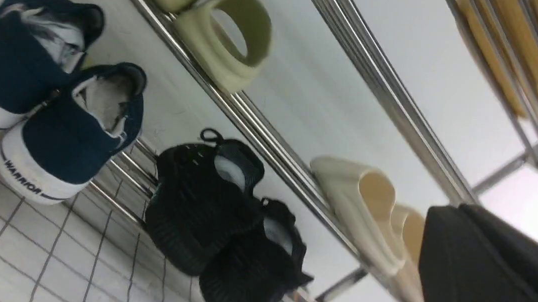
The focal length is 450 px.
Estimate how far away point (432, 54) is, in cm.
80.3
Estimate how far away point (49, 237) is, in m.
0.43
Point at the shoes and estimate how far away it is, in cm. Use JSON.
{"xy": [57, 144], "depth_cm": 32.8}
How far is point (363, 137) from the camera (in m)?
0.84
